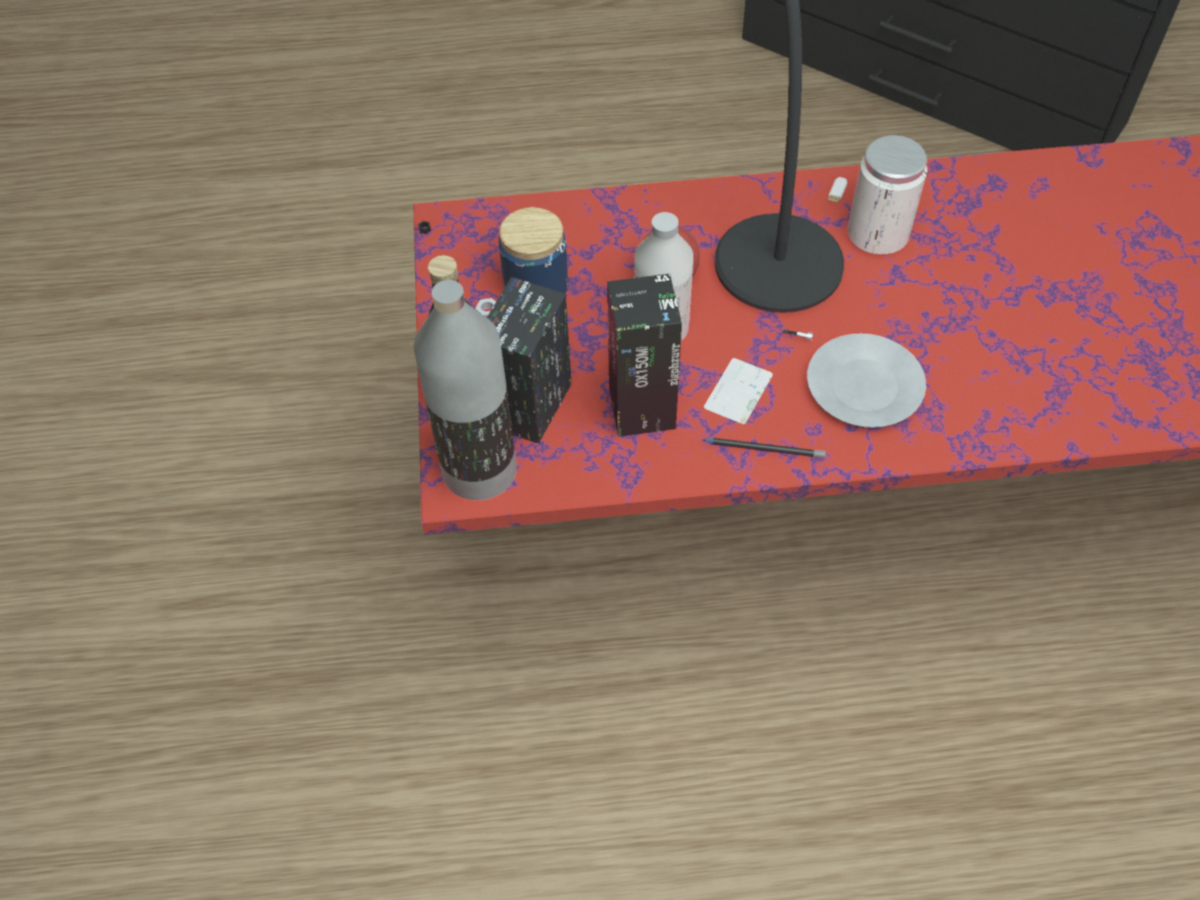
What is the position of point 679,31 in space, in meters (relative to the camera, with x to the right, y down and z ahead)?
(0.186, -0.978, 2.876)

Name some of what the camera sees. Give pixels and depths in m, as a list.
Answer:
- jar (534, 249): 1.494 m
- plug (837, 190): 1.680 m

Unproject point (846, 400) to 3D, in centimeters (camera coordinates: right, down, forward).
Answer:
(29.8, -6.0, 148.6)

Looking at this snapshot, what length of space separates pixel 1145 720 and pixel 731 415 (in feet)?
3.063

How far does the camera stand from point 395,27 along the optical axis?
2904 millimetres

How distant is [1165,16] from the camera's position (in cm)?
234.1

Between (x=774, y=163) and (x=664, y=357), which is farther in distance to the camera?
(x=774, y=163)

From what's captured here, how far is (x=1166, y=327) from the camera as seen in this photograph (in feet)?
5.072

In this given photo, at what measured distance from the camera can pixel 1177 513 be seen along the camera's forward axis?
211.9 centimetres

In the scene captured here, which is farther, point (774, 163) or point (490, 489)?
point (774, 163)

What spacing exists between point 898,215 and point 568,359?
18.37 inches

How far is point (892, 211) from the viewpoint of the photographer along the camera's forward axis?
5.094 ft

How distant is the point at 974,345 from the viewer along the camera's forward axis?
1.535 metres

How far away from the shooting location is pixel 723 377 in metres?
1.513

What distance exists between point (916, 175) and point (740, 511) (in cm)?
77.8

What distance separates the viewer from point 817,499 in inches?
84.57

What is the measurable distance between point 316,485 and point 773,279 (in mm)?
985

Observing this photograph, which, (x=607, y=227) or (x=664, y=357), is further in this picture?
(x=607, y=227)
